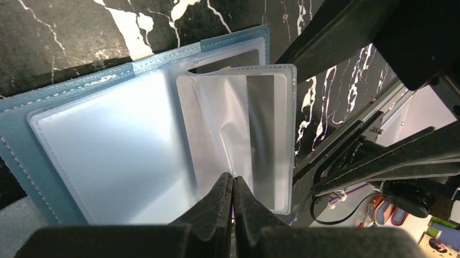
left or right the steel-blue card holder at (8,112): left
